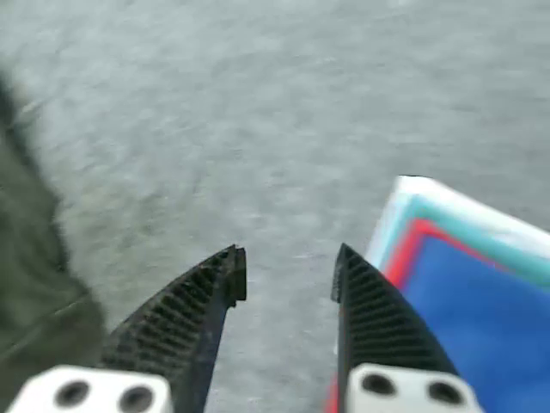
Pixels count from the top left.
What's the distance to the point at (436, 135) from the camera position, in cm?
28.0cm
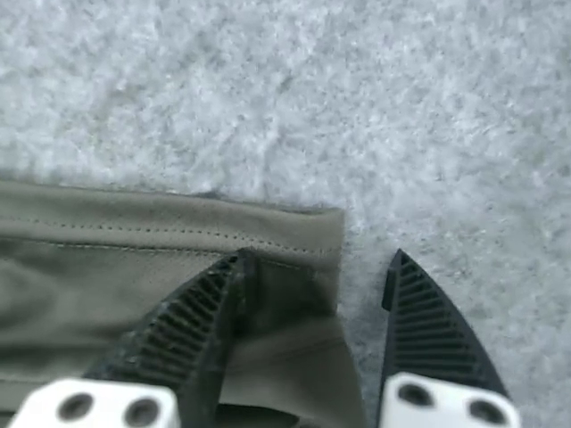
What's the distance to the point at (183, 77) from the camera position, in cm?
11.7cm
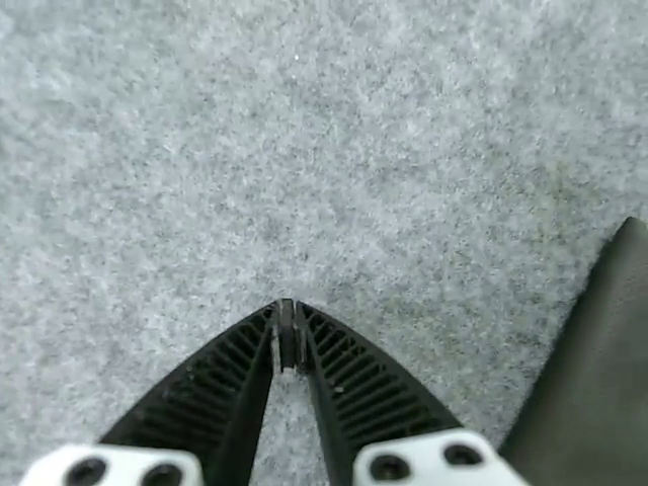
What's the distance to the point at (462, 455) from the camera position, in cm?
7.5cm
